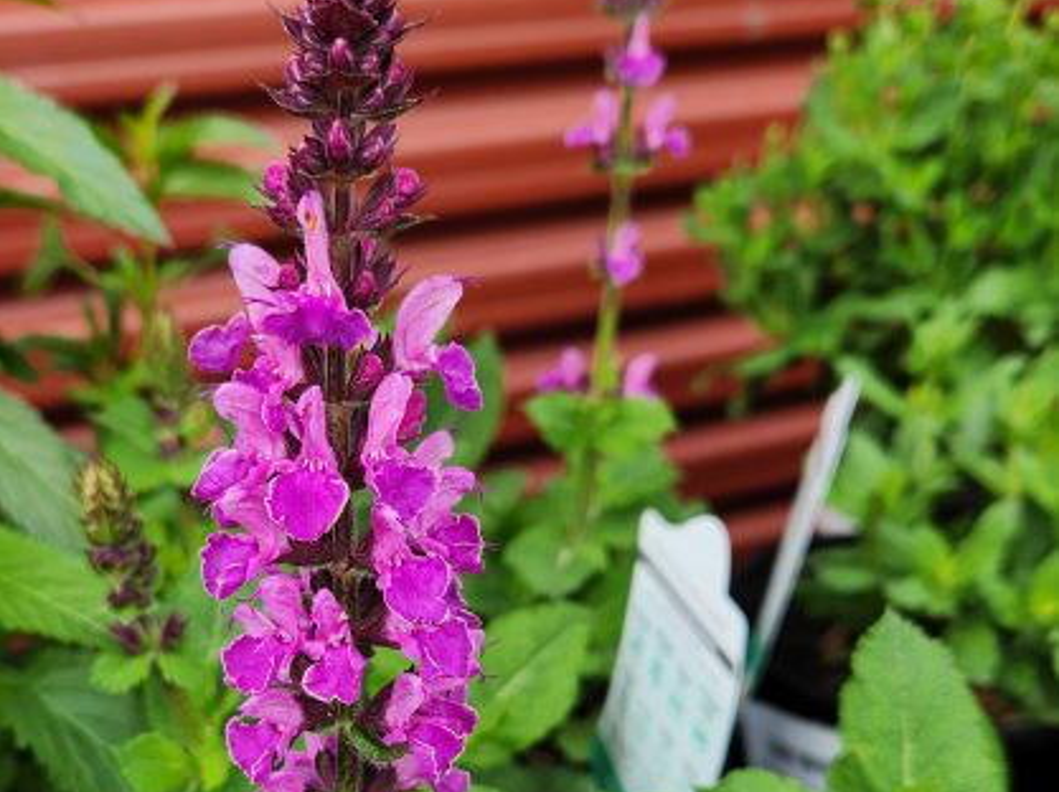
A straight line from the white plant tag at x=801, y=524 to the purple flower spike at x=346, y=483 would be 9.6 inches long.
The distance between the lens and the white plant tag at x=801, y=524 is 21.8 inches.
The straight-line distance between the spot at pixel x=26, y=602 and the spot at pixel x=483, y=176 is 12.2 inches.
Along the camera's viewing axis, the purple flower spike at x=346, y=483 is 13.4 inches out.
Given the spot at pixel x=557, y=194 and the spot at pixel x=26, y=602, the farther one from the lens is the spot at pixel x=557, y=194.
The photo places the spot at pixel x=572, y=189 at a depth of 29.3 inches.
